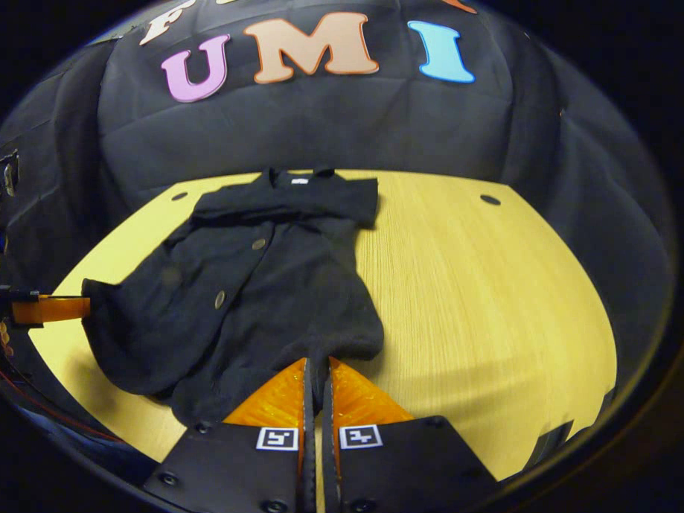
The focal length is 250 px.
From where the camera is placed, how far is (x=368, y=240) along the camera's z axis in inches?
14.51

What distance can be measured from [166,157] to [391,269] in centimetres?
86.5

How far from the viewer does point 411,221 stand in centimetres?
42.2

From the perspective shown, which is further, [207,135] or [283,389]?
[207,135]

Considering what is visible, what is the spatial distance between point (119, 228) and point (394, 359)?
2.448 feet

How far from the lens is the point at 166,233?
0.417 m

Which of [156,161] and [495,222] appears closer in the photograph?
[495,222]

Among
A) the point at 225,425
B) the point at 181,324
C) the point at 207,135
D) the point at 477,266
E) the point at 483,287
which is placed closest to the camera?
the point at 225,425

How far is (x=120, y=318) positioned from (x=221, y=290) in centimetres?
15.5

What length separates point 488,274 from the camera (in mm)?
309

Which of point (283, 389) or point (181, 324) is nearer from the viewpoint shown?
point (283, 389)

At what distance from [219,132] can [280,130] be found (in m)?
0.209

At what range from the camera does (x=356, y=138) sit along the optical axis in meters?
0.643

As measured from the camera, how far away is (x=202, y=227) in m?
0.403

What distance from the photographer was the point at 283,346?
0.718 ft

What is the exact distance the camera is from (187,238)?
37.6 centimetres

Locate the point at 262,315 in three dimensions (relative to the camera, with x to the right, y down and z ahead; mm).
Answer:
(-85, 71, 247)

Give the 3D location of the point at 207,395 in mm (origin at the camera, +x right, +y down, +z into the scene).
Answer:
(-121, 145, 166)

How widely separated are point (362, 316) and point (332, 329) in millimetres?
34

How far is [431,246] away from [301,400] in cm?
32.2

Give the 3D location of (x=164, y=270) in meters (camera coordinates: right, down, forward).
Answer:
(-0.265, 0.018, 0.300)

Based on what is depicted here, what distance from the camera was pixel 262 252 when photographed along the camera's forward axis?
0.325 meters

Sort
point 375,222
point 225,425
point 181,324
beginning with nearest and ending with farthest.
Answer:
point 225,425, point 181,324, point 375,222
